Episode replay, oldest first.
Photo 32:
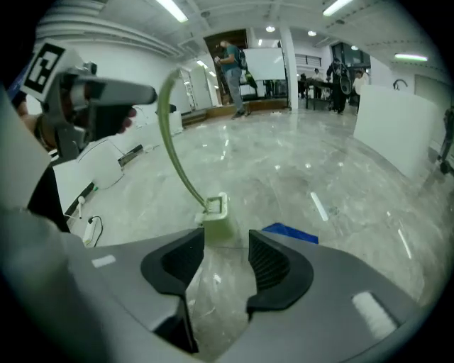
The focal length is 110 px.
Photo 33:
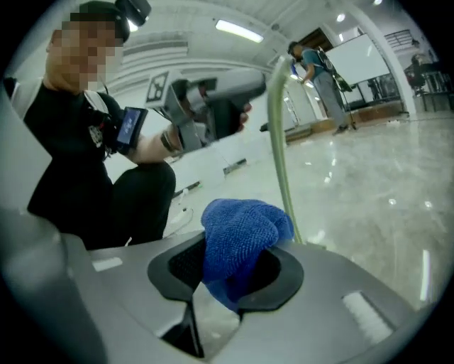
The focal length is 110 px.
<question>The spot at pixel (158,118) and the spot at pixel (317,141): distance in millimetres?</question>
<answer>3138</answer>
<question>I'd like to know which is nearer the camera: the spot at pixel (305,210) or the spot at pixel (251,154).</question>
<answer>spot at pixel (305,210)</answer>
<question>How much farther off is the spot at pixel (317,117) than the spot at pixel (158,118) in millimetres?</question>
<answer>1102</answer>
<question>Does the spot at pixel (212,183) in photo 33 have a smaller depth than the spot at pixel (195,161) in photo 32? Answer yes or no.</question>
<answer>no</answer>
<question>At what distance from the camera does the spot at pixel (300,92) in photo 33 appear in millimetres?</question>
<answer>3100</answer>
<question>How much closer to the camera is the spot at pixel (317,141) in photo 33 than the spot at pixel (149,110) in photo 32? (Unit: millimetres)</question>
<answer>619</answer>
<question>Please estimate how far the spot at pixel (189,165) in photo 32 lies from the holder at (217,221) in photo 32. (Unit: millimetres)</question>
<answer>574</answer>
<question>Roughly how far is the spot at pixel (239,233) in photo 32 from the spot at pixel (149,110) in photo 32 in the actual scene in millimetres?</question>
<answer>3093</answer>
